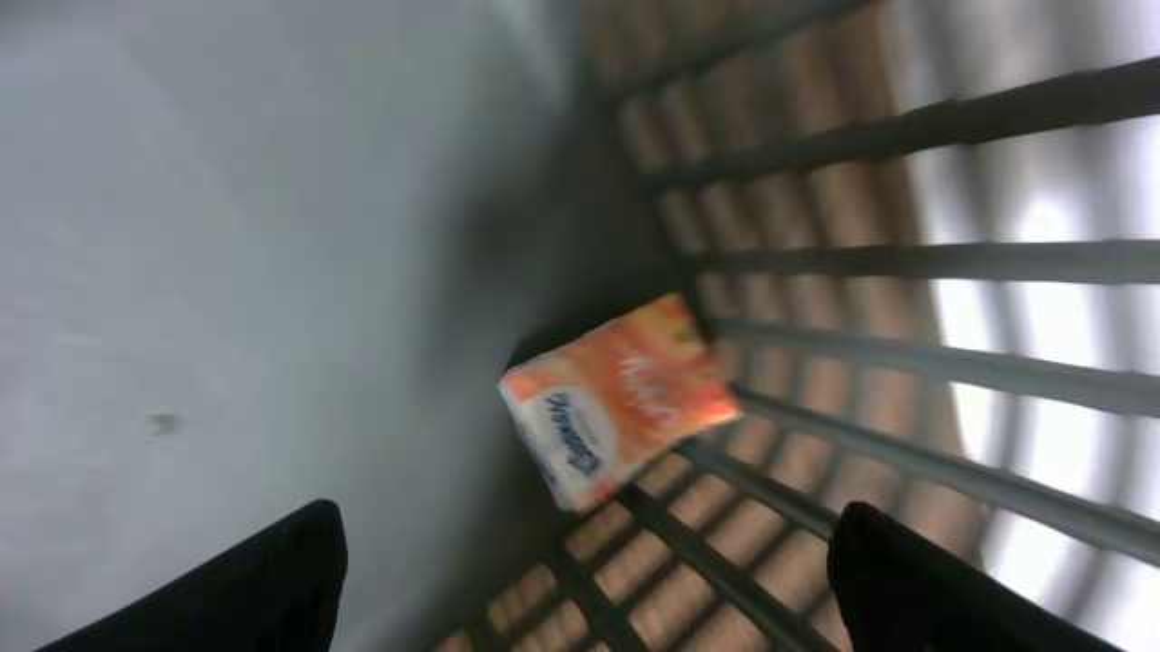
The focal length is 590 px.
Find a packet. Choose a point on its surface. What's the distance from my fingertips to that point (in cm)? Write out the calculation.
Where the fingertips would meet: at (578, 535), depth ≈ 9.5 cm
Packet: at (622, 392), depth ≈ 20.1 cm
Ahead = object depth - fingertip depth = 20.1 - 9.5 = 10.6 cm
Right of the fingertips ≈ 1.4 cm
Down from the fingertips ≈ -1.2 cm
Straight-line distance = sqrt(ahead^2 + right^2 + down^2) = sqrt(10.6^2 + 1.4^2 + (-1.2)^2) = 10.8 cm
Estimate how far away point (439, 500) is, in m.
0.21
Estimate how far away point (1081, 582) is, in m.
0.13
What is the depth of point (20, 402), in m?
0.16
